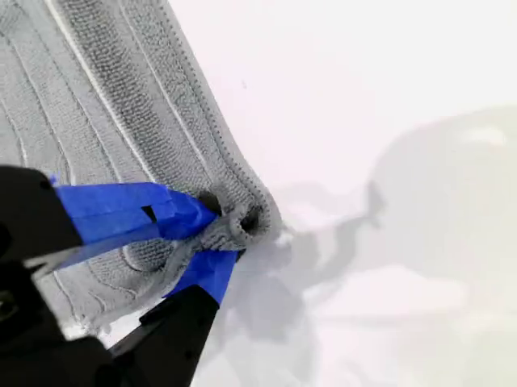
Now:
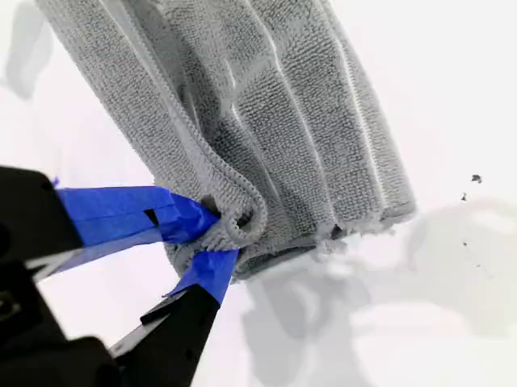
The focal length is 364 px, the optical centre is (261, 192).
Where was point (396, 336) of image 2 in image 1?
out of view
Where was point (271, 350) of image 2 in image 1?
out of view
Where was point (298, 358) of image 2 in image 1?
out of view
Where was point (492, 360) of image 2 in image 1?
out of view
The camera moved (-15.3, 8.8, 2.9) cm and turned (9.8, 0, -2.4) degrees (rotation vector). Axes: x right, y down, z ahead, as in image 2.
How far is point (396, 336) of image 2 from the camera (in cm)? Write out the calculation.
Same point in image 1: out of view, so can't triangulate
Depth ≈ 16.7 cm
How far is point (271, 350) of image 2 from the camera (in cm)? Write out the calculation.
Same point in image 1: out of view, so can't triangulate
Depth ≈ 19.5 cm
